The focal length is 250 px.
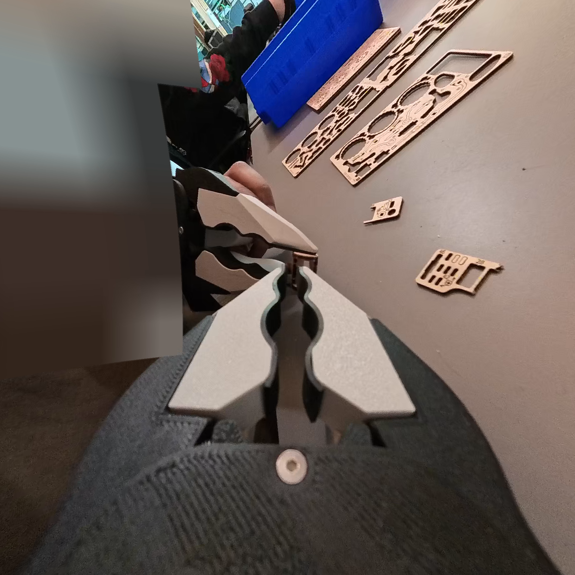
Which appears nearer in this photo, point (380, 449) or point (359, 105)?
point (380, 449)

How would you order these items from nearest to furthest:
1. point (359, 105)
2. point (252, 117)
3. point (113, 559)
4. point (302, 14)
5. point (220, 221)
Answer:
1. point (113, 559)
2. point (220, 221)
3. point (359, 105)
4. point (302, 14)
5. point (252, 117)

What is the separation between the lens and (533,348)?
0.117 m

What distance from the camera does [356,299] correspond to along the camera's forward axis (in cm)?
19.9

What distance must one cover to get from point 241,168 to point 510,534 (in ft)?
0.725

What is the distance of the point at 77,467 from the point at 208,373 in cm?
16.1

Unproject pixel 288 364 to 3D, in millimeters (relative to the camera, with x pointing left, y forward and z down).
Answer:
(-1, 211, 63)

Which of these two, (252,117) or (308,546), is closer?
(308,546)

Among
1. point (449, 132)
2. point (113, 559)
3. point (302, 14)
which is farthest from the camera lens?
point (302, 14)

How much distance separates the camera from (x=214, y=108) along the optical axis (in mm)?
938

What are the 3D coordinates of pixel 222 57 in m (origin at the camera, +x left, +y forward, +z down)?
(0.196, 0.789, -0.704)

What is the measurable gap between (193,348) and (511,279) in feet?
0.538

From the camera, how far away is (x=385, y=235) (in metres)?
0.212

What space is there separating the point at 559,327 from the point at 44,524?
28.1 centimetres

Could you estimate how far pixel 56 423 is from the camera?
166 millimetres

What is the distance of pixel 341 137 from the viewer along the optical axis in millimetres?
355

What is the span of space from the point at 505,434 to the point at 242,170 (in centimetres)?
22.2

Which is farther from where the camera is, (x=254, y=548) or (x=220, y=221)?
(x=220, y=221)

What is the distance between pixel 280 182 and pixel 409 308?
328mm

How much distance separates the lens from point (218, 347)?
8.2 cm

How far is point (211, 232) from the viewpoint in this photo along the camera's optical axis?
0.217 meters

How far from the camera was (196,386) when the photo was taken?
70mm

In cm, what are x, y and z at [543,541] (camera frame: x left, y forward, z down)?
(-9.3, 8.9, 9.1)
